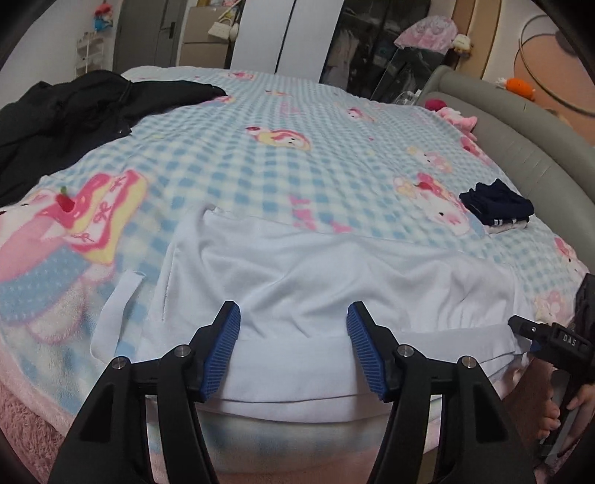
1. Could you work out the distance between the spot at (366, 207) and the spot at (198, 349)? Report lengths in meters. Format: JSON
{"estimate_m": 0.232}
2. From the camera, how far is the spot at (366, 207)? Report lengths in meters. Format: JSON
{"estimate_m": 0.253}
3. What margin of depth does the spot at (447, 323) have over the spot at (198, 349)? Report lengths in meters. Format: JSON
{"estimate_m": 0.060}
